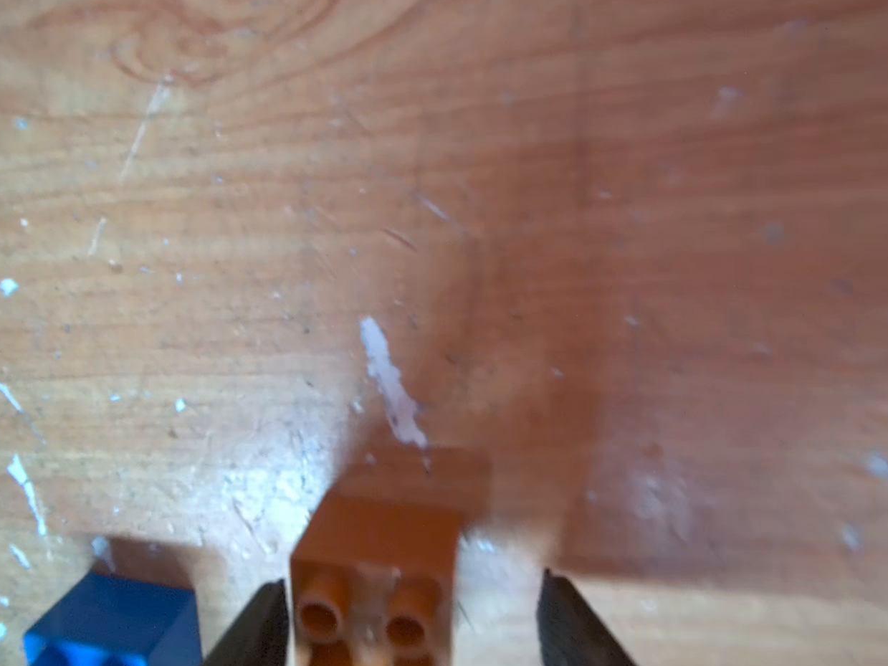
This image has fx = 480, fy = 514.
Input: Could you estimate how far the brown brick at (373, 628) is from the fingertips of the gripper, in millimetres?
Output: Approximately 10 mm
